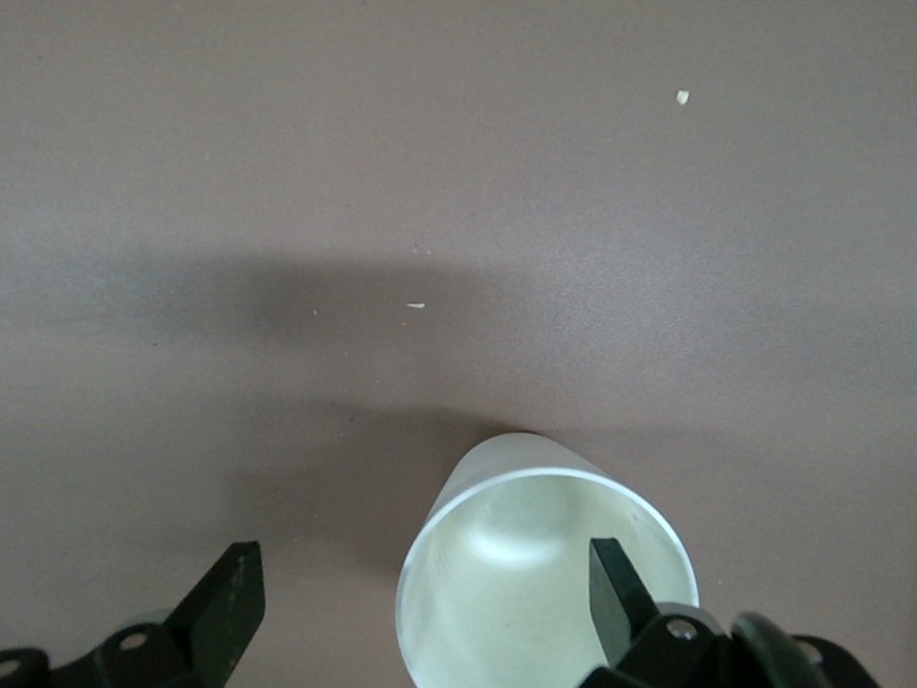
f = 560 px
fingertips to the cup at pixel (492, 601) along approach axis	2.5cm
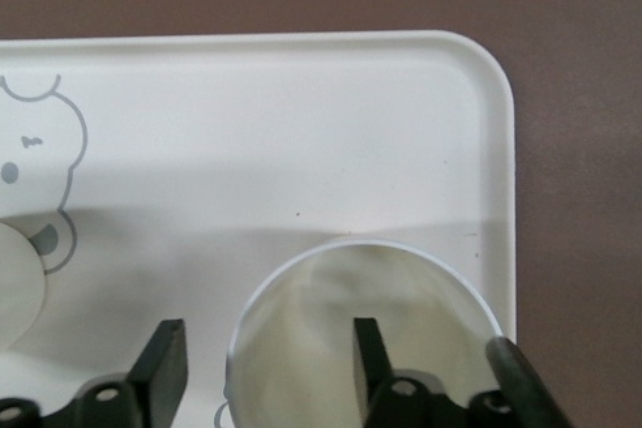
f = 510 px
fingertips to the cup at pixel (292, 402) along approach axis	0.8cm
